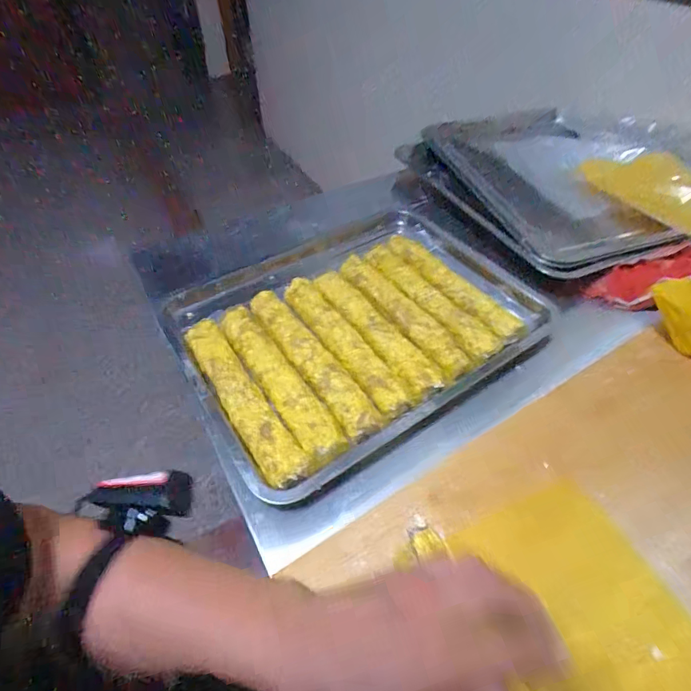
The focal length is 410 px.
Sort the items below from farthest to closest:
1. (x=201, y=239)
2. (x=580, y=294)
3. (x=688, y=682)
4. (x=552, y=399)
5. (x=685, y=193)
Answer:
(x=685, y=193) → (x=580, y=294) → (x=201, y=239) → (x=552, y=399) → (x=688, y=682)

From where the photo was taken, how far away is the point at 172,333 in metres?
0.484

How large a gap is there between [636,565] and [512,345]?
0.234m

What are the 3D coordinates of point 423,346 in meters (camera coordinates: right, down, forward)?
(0.090, 0.001, 0.474)

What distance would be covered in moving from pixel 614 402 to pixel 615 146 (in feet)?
1.866

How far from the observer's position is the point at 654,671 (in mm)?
285

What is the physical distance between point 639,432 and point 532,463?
0.413 feet

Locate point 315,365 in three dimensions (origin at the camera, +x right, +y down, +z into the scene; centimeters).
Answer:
(-3.3, 2.2, 44.7)

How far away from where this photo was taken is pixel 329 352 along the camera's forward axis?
46.1 cm

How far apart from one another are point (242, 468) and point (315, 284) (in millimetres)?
257

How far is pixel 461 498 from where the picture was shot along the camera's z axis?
364mm

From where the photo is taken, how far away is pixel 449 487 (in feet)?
1.207

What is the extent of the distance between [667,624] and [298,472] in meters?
0.302

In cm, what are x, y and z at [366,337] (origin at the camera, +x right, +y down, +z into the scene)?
(2.5, -0.9, 47.8)

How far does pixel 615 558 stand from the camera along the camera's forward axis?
331 mm

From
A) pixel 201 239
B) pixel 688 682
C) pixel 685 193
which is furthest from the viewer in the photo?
pixel 685 193

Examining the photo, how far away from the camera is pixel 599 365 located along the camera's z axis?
46.1 centimetres

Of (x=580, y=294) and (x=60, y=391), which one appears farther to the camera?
(x=580, y=294)

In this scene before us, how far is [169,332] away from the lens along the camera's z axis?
48.0 cm

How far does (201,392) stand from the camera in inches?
17.02

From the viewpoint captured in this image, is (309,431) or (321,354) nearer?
(309,431)

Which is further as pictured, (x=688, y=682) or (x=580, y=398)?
(x=580, y=398)

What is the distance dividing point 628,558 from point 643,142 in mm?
730
